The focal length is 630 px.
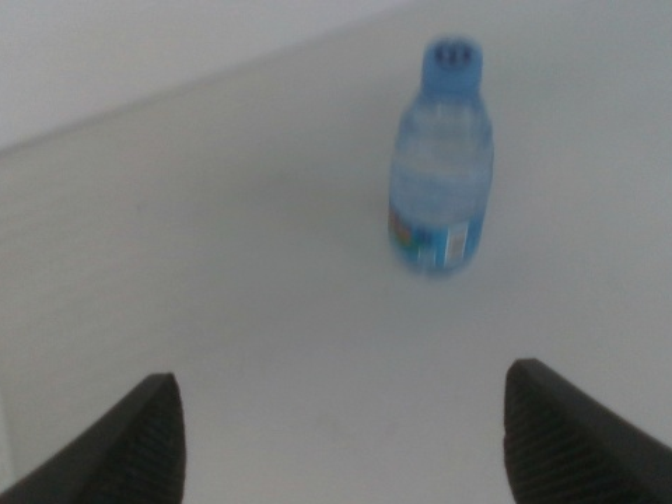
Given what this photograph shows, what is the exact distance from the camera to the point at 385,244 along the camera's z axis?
0.47m

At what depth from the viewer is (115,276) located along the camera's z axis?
47.0 cm

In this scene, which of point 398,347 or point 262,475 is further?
point 398,347

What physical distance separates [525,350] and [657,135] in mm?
239

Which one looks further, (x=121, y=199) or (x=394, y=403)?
(x=121, y=199)

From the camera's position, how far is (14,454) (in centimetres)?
38.7

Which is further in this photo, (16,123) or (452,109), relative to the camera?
(16,123)

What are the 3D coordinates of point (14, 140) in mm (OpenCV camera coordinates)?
(-269, -93, 530)

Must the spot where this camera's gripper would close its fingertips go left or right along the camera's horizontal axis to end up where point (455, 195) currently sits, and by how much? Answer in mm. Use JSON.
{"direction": "right", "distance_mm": 66}

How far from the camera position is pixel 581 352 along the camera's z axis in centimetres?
40.2

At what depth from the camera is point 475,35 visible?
0.62 metres

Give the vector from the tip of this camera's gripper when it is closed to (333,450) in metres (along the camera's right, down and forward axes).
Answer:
(-0.004, 0.086, 0.255)

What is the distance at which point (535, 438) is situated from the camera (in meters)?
0.10

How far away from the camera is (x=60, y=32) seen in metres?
0.48

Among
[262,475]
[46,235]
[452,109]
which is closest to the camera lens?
[452,109]

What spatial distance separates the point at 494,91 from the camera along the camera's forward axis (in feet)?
1.87

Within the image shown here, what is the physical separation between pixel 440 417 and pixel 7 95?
40.8cm

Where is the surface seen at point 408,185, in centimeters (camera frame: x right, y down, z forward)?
(4.3, -4.0, 37.8)

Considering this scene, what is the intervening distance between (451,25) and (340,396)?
0.41 m

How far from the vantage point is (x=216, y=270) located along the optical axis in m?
0.47

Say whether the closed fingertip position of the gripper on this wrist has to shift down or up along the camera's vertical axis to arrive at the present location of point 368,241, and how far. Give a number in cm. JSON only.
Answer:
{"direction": "up", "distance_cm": 3.9}

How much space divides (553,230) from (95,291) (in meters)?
0.34

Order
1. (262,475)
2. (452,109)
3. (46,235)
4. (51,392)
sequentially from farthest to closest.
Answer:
(46,235) → (51,392) → (262,475) → (452,109)

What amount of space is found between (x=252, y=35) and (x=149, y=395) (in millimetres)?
501

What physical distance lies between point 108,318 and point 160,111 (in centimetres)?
21.4

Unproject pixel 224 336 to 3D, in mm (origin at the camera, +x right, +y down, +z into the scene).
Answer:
(-76, 58, 430)

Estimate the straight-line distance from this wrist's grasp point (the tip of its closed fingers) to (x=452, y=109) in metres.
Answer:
0.24
